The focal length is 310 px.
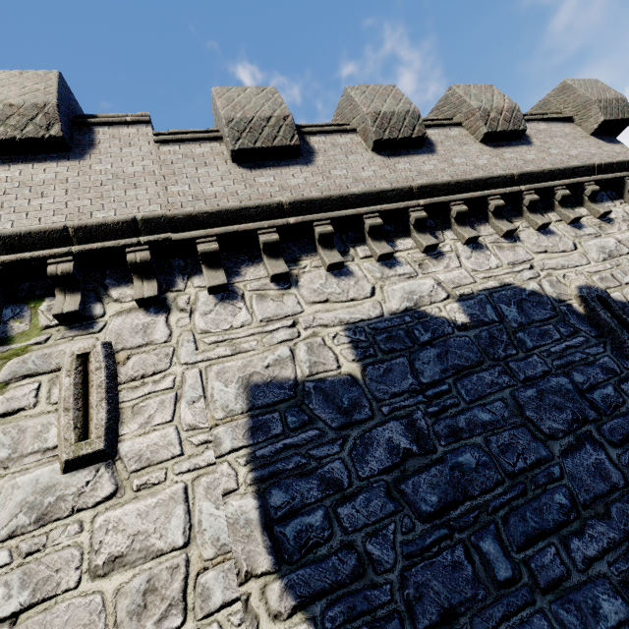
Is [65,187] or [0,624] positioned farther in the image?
[65,187]

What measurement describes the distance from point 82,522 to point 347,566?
281 centimetres

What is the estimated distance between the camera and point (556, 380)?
4961 mm

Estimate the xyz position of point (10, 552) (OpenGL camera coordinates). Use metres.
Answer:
(-2.95, -2.31, -3.05)

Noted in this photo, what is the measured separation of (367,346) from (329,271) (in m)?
1.52

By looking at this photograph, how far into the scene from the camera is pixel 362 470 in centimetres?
389

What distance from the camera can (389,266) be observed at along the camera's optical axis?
19.0 ft

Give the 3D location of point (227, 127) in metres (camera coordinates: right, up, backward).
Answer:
(-1.61, 3.46, -5.82)

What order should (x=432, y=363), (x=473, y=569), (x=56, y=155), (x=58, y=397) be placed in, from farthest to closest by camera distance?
(x=56, y=155), (x=432, y=363), (x=58, y=397), (x=473, y=569)

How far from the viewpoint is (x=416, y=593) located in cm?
333

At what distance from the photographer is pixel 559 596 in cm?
348

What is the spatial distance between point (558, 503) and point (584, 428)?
4.17ft

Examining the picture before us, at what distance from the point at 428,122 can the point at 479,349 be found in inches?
232

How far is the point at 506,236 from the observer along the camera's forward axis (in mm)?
6672

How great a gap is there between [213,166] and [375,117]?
3613 millimetres

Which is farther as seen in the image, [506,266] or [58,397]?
[506,266]

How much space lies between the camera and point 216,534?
3.34 m

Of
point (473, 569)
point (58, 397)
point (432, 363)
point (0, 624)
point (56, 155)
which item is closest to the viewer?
point (0, 624)

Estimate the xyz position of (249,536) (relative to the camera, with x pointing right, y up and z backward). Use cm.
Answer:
(-71, -239, -340)

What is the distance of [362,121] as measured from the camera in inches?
271

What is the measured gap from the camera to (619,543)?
3.85 m

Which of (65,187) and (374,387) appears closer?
(374,387)

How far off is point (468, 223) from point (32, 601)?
8427 millimetres
